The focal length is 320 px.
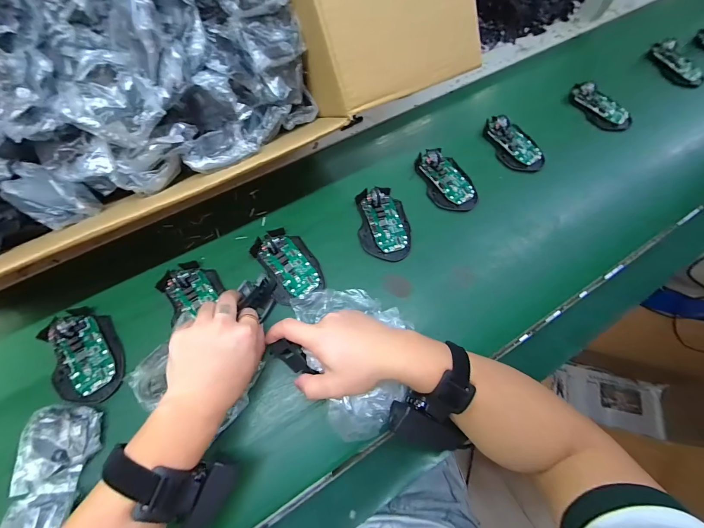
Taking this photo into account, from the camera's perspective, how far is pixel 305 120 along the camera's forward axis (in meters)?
0.42

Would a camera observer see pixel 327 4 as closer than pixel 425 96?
Yes

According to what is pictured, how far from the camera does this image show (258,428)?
0.36m

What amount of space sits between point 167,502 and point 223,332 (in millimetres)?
139

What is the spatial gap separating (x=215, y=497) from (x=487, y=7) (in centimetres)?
89.1

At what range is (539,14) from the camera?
661 mm

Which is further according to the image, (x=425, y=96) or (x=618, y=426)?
(x=618, y=426)

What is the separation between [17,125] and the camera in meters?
0.31

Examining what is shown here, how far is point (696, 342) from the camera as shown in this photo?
0.96 meters

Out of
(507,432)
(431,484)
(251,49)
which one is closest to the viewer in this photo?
(507,432)

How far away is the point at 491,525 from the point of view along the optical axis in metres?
0.99

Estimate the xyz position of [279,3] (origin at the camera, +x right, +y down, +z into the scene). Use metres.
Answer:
(-0.079, -0.284, 0.349)

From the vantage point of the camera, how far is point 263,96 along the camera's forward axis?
1.250 feet

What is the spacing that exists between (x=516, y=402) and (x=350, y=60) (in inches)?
15.41

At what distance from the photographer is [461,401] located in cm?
31.2

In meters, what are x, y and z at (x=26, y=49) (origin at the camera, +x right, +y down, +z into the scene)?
(-0.313, -0.206, 0.308)

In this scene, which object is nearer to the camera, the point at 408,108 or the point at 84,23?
the point at 84,23

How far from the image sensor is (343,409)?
1.120ft

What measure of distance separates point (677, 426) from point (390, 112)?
1397mm

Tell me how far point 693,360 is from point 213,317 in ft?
3.94

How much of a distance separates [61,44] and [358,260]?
38.6 cm

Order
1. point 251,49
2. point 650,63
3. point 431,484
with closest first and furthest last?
1. point 251,49
2. point 431,484
3. point 650,63

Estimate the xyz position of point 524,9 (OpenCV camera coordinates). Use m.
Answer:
(0.334, -0.494, 0.623)
